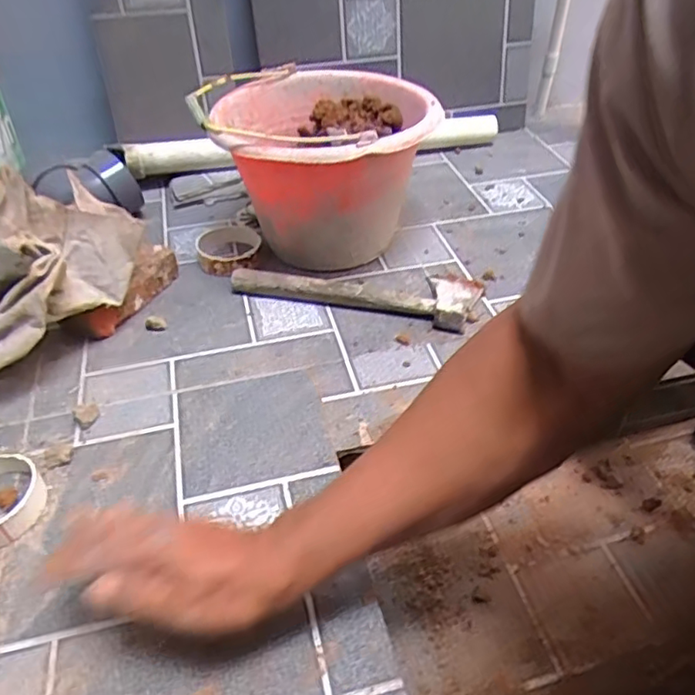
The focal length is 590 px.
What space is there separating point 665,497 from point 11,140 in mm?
971

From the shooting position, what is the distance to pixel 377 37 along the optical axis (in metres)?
1.07

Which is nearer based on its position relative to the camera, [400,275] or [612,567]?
[612,567]

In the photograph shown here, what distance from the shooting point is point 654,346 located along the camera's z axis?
32.3 centimetres

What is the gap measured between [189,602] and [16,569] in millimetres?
212

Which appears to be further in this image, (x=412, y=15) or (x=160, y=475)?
(x=412, y=15)

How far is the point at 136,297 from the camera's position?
0.75 metres

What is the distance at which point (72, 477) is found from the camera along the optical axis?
576 mm

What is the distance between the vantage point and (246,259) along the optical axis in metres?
0.82

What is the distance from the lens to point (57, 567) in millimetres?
513

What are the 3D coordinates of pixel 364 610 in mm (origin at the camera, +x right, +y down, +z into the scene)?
(14, 211, 476)

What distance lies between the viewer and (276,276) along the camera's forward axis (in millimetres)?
771

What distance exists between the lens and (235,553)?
400 millimetres

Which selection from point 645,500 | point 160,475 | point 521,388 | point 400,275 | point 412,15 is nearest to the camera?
point 521,388

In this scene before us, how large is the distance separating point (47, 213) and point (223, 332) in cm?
23.8

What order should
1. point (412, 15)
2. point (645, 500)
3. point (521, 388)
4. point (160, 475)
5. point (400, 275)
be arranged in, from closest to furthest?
point (521, 388) < point (160, 475) < point (645, 500) < point (400, 275) < point (412, 15)

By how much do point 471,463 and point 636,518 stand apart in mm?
339

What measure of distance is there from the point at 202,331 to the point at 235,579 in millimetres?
395

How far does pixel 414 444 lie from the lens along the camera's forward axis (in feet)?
1.32

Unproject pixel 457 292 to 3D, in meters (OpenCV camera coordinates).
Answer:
(0.141, -0.071, 0.763)

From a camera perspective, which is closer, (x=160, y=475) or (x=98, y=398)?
(x=160, y=475)

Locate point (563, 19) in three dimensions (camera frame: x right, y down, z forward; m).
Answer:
(0.423, -0.642, 1.161)

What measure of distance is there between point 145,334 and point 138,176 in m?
0.38
